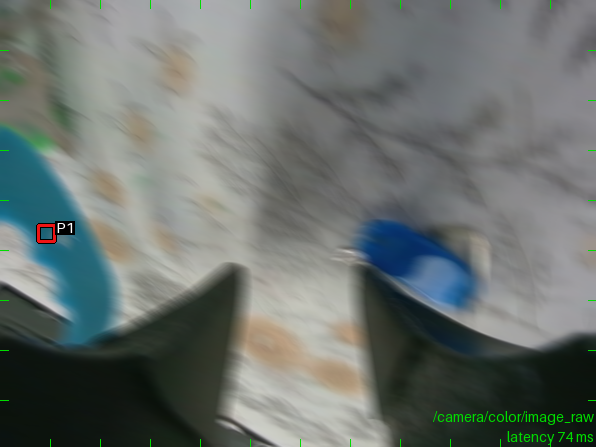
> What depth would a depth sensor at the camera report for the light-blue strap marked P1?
Approximately 5.5 inches.
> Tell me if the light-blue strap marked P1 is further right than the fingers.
No.
